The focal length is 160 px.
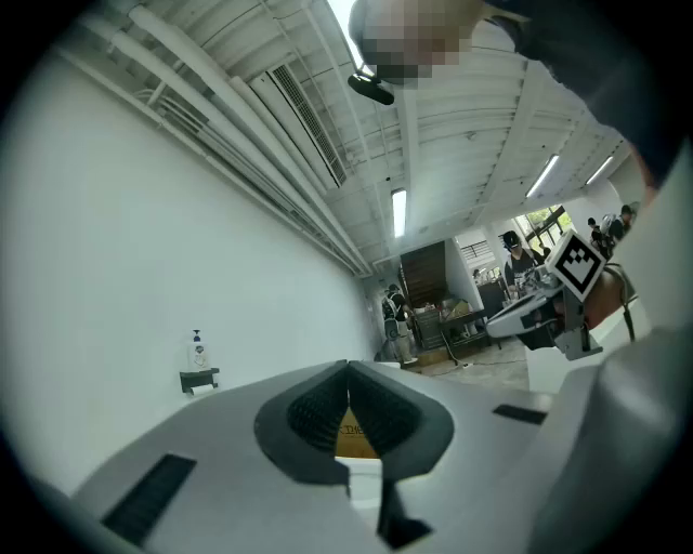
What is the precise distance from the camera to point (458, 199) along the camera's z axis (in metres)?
2.758

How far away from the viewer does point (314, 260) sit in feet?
7.914

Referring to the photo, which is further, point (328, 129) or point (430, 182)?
point (430, 182)

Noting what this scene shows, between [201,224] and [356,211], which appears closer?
[201,224]

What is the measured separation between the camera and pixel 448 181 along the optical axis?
2.311 m

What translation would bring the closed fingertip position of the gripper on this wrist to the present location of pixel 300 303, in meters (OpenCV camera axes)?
(-0.501, 0.218, 1.596)

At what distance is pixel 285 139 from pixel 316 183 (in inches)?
23.93

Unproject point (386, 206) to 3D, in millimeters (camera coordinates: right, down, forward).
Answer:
(700, -1278, 2699)

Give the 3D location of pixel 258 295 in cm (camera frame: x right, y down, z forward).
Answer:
(-69.1, 13.9, 118.7)

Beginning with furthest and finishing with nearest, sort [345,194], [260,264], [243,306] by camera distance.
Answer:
[345,194] > [260,264] > [243,306]

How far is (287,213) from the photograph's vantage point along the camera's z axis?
1.905 m

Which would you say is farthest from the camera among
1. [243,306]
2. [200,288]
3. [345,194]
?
[345,194]

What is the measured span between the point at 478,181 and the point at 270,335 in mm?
4052

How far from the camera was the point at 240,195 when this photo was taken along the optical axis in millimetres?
1281

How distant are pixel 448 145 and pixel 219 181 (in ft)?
9.147

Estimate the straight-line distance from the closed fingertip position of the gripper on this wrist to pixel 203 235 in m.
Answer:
1.233

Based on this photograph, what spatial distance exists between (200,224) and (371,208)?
2482 millimetres

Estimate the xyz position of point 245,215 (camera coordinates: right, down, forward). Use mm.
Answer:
(-913, -566, 1286)

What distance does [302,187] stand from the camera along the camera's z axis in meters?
1.549

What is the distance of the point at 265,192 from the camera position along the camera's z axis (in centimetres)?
156.5

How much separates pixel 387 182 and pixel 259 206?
184.1cm

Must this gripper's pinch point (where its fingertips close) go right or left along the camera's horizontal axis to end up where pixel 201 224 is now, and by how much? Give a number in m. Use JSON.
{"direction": "left", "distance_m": 0.959}

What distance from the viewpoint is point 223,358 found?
748mm

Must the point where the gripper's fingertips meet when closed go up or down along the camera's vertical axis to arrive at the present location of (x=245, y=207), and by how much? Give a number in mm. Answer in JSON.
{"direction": "up", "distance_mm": 719}

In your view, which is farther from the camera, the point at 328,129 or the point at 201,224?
the point at 328,129

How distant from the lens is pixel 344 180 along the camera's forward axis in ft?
5.877

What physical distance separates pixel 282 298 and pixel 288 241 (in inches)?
30.35
